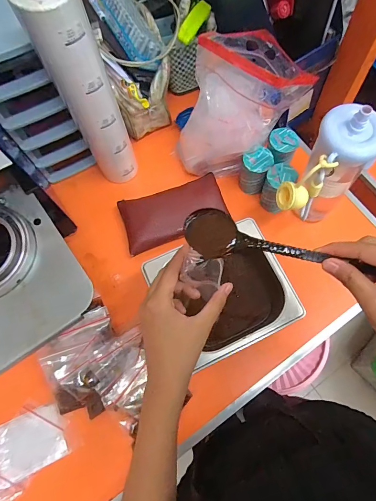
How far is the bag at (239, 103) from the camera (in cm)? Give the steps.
Endpoints: (231, 33), (231, 173)
Actual span ≈ 22.2 cm
Apparent span = 173 - 33 = 140 px
Focal length ≈ 320 px
Distance from the camera = focal length × actual span / apparent span = 320 × 22.2 / 140 = 50.7 cm
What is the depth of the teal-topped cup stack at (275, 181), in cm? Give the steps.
Endpoints: (289, 164), (265, 209)
Actual span ≈ 8.9 cm
Apparent span = √((289 - 265)² + (209 - 164)²) = 51 px
Distance from the camera = focal length × actual span / apparent span = 320 × 8.9 / 51 = 55.8 cm
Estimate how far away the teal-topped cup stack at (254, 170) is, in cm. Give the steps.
Endpoints: (266, 147), (244, 192)
Actual span ≈ 8.8 cm
Apparent span = √((266 - 244)² + (192 - 147)²) = 50 px
Distance from the camera = focal length × actual span / apparent span = 320 × 8.8 / 50 = 56.3 cm
